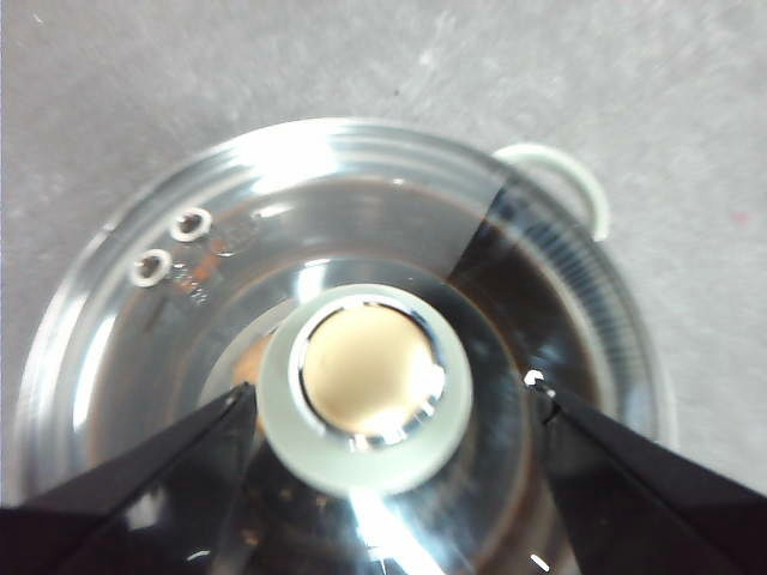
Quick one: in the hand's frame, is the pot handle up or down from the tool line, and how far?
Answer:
Up: 3.9 cm.
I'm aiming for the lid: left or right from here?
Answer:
Left.
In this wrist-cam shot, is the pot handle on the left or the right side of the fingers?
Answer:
Right.
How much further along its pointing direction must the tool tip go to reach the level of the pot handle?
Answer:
16.2 cm.
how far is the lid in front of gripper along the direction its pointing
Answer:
15.4 cm.
